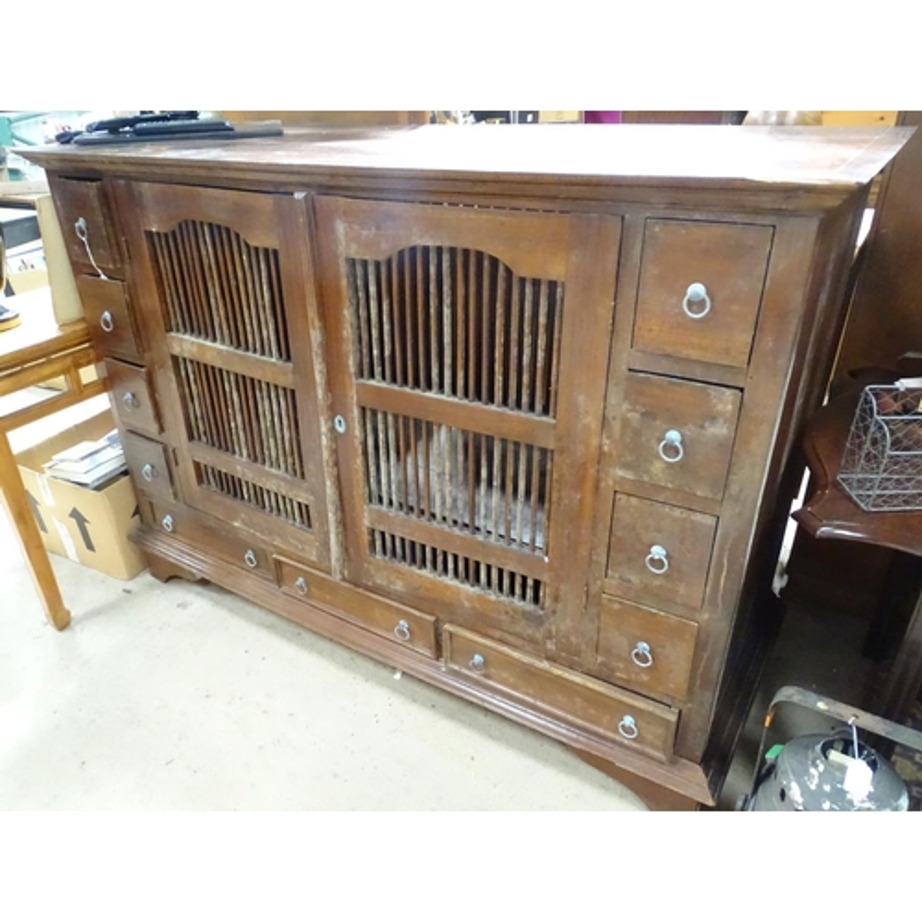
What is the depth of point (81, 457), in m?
1.844
